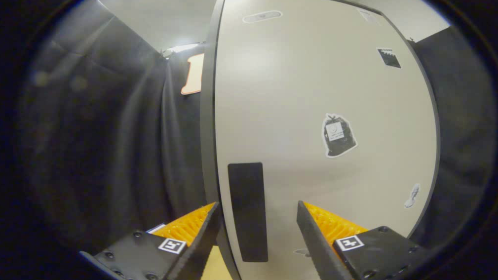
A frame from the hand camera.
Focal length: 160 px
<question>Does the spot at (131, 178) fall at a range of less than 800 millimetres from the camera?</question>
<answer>Yes</answer>
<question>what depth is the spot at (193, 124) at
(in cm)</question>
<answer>Roughly 80.1 centimetres</answer>
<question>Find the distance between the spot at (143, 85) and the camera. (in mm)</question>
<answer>Roughly 657 millimetres</answer>
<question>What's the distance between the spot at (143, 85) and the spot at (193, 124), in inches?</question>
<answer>Roughly 14.7 inches</answer>
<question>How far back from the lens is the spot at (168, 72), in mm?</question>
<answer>Roughly 851 millimetres</answer>
